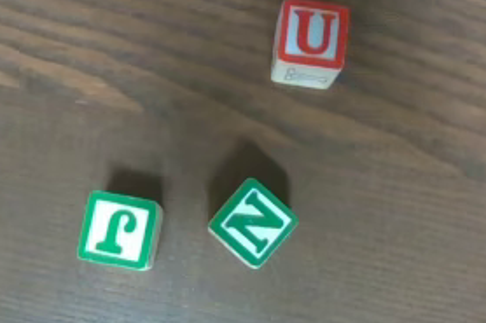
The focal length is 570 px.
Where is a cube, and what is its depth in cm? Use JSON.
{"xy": [310, 34], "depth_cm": 25.4}
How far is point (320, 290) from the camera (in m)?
0.276
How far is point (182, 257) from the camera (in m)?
0.273
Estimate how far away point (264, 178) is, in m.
0.279
